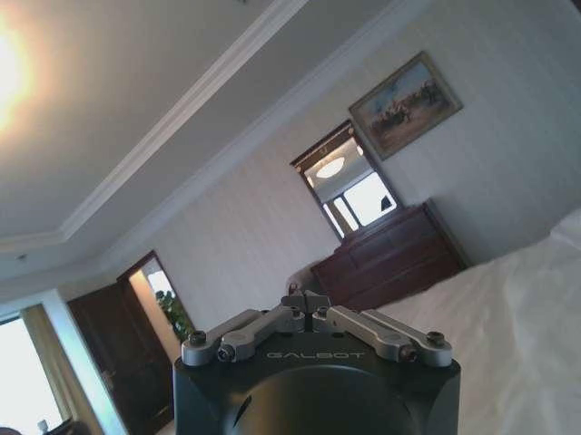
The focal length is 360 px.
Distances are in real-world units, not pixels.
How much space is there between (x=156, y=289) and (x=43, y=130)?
281.7 cm

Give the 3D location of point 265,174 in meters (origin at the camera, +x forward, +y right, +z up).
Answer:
(3.758, -0.213, 0.490)

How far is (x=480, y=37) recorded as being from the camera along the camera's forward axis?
110.26 inches

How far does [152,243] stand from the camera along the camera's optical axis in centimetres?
457.9

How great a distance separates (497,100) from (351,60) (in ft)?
4.18

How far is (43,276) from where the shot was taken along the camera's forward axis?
4.29 metres

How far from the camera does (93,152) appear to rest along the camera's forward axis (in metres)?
2.84

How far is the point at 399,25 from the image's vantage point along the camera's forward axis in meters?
3.04

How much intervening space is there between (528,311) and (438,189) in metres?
2.52

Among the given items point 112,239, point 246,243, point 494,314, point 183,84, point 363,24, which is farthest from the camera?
point 112,239

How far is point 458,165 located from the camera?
2.99 metres

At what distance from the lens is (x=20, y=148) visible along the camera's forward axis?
92.52 inches

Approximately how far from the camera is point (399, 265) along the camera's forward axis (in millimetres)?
2846

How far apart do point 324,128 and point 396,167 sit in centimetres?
78.0

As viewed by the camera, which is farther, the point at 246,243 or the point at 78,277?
the point at 78,277

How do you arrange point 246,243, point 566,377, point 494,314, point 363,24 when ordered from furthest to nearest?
point 246,243 > point 363,24 > point 494,314 > point 566,377

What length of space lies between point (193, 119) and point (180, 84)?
338 mm

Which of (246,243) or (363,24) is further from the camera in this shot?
(246,243)

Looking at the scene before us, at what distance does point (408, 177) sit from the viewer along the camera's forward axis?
3.17 metres

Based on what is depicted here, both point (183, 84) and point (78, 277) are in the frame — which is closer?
point (183, 84)

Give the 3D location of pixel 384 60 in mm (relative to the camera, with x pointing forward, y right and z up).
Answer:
(3126, 873, 1424)

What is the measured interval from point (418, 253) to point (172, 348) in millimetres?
3582

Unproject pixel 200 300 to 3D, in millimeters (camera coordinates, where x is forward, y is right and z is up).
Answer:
(4368, -1050, -980)
